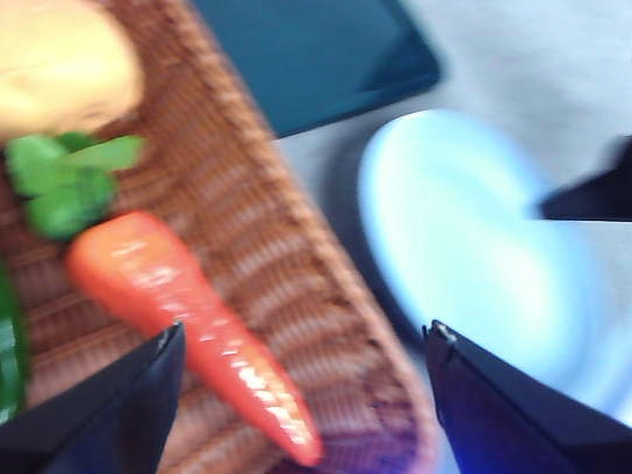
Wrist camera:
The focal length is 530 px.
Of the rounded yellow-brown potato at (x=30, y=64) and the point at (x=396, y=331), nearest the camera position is the rounded yellow-brown potato at (x=30, y=64).
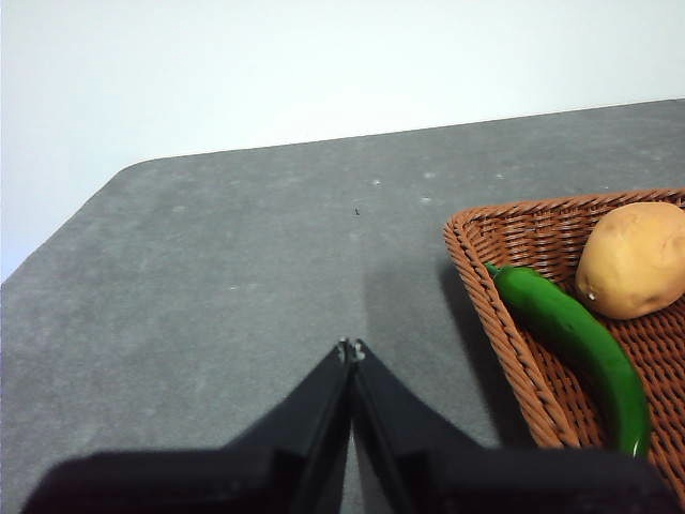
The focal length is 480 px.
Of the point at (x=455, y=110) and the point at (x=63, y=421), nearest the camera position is the point at (x=63, y=421).
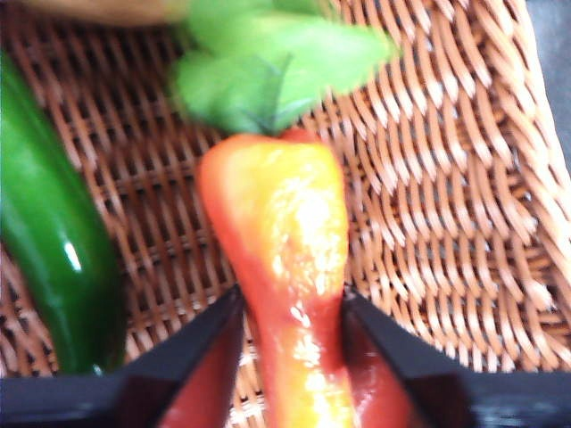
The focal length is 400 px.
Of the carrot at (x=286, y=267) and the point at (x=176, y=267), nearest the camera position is the carrot at (x=286, y=267).
